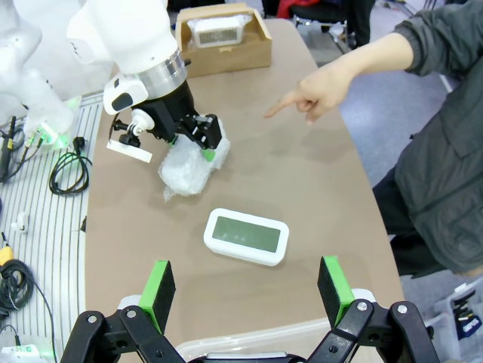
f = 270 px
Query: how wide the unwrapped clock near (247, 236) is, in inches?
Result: About 3 in.
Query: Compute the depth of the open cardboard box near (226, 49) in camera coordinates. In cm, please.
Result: About 62 cm.
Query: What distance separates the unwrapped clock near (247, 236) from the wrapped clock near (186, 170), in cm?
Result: About 15 cm.
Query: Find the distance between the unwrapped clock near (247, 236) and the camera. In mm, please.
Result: About 443 mm.
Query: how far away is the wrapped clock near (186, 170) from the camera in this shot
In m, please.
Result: About 0.47 m.
